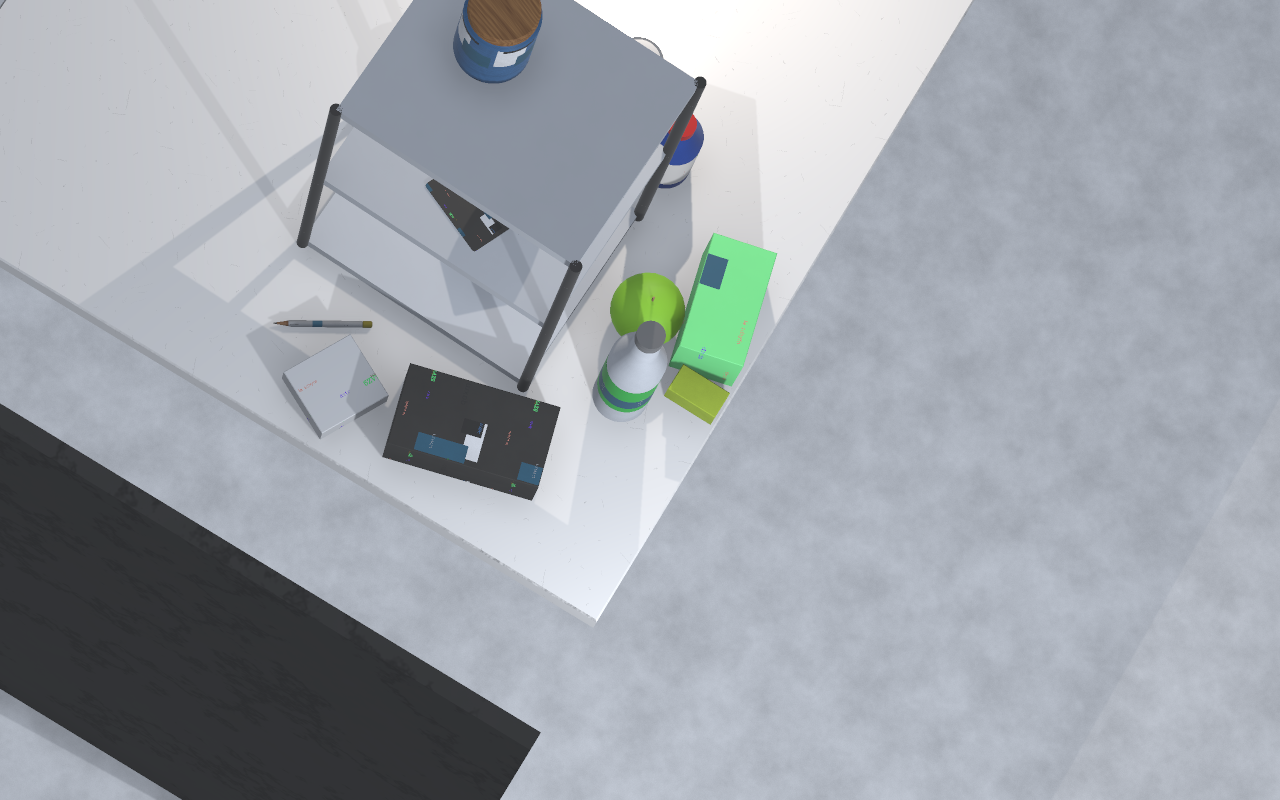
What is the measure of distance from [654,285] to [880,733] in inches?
38.09

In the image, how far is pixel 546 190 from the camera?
15.804ft

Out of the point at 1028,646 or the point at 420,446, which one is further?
the point at 1028,646

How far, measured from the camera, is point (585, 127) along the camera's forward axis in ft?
15.877

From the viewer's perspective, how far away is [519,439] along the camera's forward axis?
514.7 cm

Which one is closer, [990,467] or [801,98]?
[801,98]

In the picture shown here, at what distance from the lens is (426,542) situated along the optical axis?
19.522 ft

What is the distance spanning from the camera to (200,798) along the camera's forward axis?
18.908 feet

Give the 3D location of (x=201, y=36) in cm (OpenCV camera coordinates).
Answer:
(-46.6, -38.6, 527.5)

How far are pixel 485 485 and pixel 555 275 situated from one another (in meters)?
0.280

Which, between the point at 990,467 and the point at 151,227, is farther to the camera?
the point at 990,467

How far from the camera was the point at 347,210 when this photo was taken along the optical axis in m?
5.232

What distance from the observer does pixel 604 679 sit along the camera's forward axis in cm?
593.7

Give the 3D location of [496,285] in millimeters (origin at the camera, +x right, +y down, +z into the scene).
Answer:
(-145, -116, 5009)

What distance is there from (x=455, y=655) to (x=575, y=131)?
123.2cm

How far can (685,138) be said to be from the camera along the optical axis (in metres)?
5.183

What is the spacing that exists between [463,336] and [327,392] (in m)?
0.159
